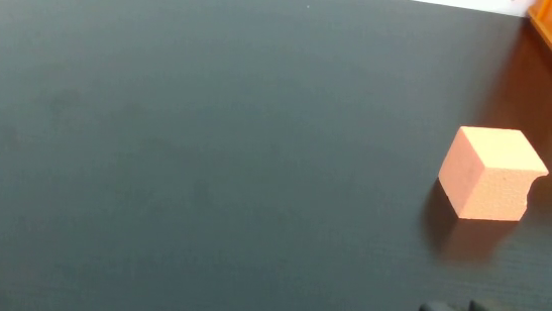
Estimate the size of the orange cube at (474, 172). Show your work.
Physical size: about 5.1 cm
Edges: (440, 170), (537, 178)
Size in the image = sqrt((537 - 440)^2 + (178 - 170)^2) = 97 px
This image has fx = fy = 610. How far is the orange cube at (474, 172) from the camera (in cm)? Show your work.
Depth = focal length * physical size / size in the image = 610 * 5.1 / 97 = 32.1 cm
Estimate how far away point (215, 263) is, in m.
0.288
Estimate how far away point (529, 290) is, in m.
0.302
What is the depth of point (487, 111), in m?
0.429
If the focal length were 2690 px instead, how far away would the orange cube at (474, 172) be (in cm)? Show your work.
Depth = focal length * physical size / size in the image = 2690 * 5.1 / 97 = 141.4 cm
